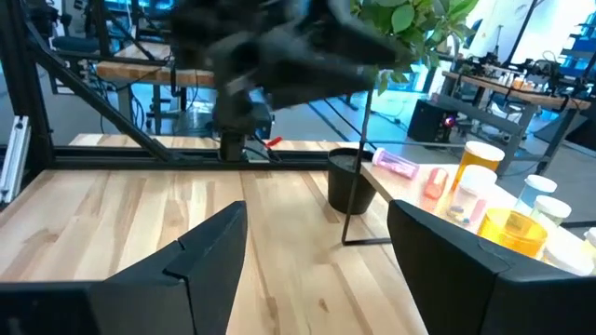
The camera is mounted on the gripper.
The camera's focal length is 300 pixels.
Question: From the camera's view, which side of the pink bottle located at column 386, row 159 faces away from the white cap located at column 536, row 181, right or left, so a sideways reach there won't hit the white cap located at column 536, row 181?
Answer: left

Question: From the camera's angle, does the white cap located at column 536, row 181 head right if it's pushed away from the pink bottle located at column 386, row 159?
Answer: yes

